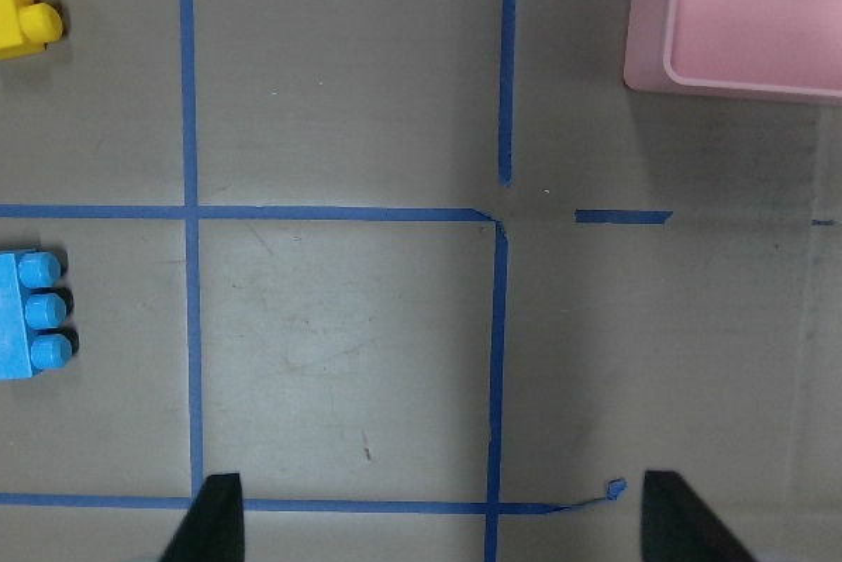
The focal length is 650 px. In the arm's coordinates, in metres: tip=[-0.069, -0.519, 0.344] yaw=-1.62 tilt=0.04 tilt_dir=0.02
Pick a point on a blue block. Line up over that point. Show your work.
Blue block: at (14, 316)
Spot straight below the gripper: (416, 283)
Gap right in the picture ≈ -0.298 m
Gap up in the picture ≈ -0.014 m
Picture right, in the arm's axes = (cos(yaw), sin(yaw)) = (cos(-1.62), sin(-1.62)) = (-0.049, -0.999)
Picture up, in the arm's axes = (-sin(yaw), cos(yaw)) = (0.999, -0.049)
Move = gap right × picture right + gap up × picture up = -0.298 × (-0.049, -0.999) + (-0.014) × (0.999, -0.049) = (0.001, 0.298) m
New position = tip + move = (-0.069, -0.519) + (0.001, 0.298) = (-0.068, -0.221) m
Length of the move = √(0.001² + 0.298²) = 0.298 m
Lined up to begin with (within 0.02 m)? 0.298 ≥ 0.02, so no
